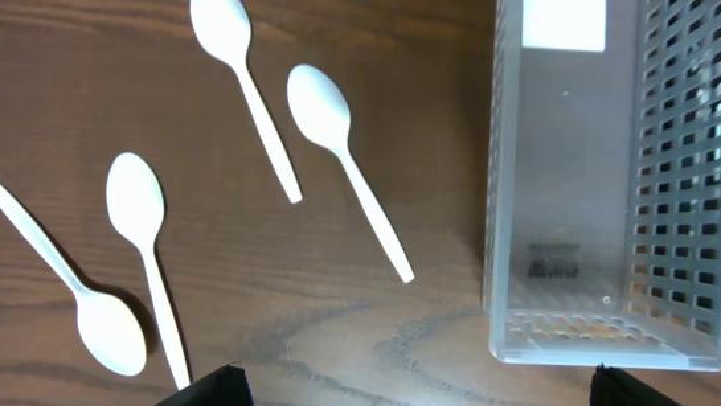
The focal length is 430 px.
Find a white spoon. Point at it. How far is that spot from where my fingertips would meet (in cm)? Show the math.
Where the fingertips would meet: pixel (412, 390), depth ≈ 9.5 cm
White spoon: pixel (316, 101), depth ≈ 29.8 cm
Ahead = object depth - fingertip depth = 29.8 - 9.5 = 20.3 cm
Right of the fingertips ≈ -6.8 cm
Down from the fingertips ≈ -12.9 cm
Distance = sqrt(ahead^2 + right^2 + down^2) = sqrt(20.3^2 + (-6.8)^2 + (-12.9)^2) = 25.0 cm
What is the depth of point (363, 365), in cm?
30.4
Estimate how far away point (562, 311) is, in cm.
30.9
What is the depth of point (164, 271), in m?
0.297
